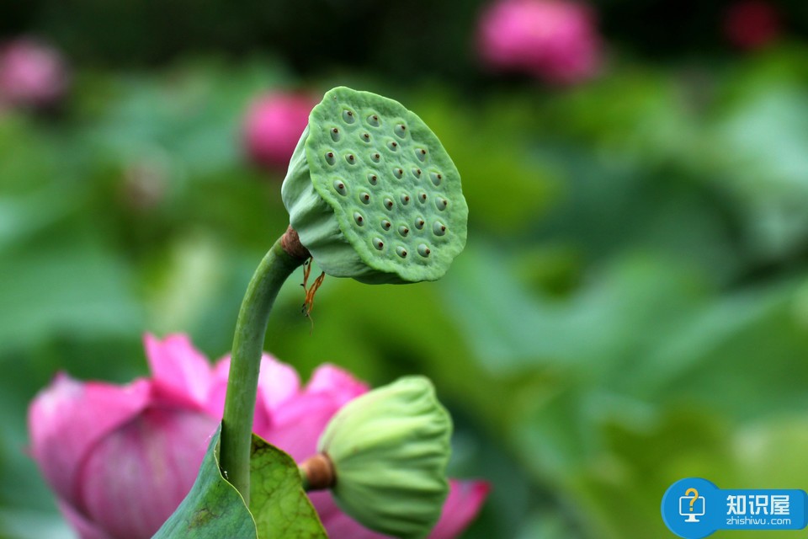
Measured across, the green lotus stem near x=252, y=360 comes to 12 millimeters.
The actual distance between the green lotus stem near x=252, y=360 and the lotus seed pod near x=374, y=189 is close to 88 millimeters.
A gripper closing on the lotus seed pod near x=374, y=189 needs an opening of about 86 millimeters.
From the viewpoint of this photo, the green lotus stem near x=252, y=360 is 631 millimeters away.
